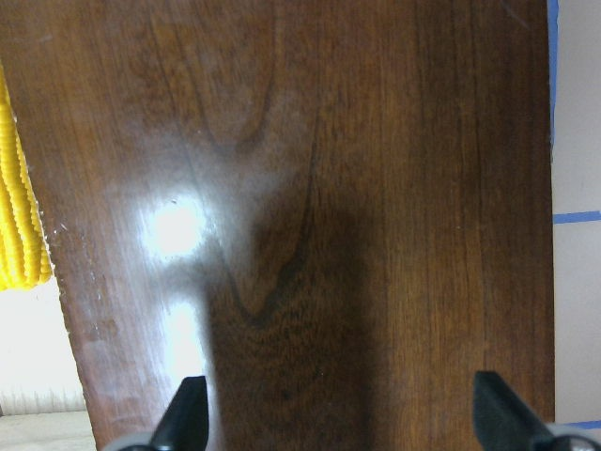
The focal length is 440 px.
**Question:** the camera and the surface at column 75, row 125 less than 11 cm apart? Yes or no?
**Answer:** no

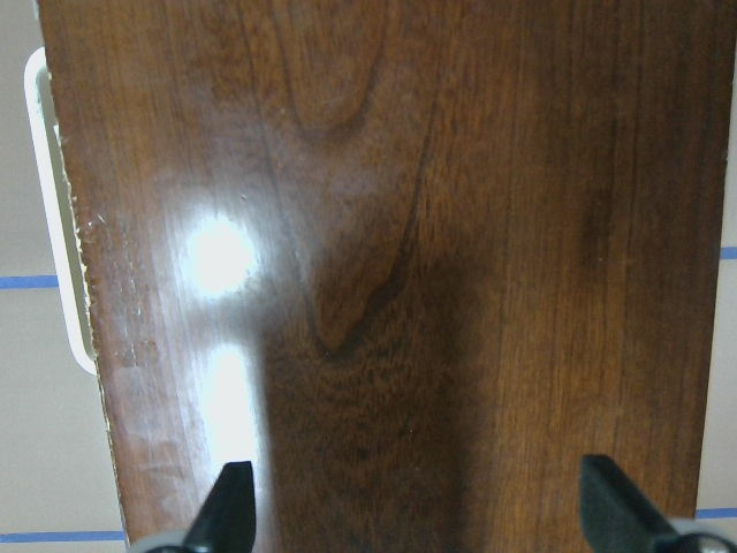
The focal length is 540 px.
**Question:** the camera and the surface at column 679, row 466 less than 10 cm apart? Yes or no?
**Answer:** no

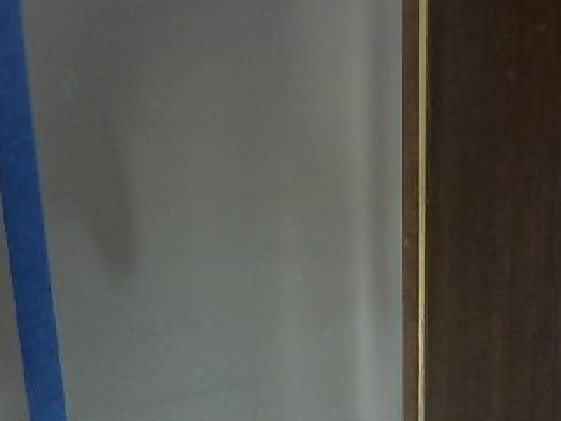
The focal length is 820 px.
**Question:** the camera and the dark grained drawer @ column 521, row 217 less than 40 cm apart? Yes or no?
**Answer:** yes

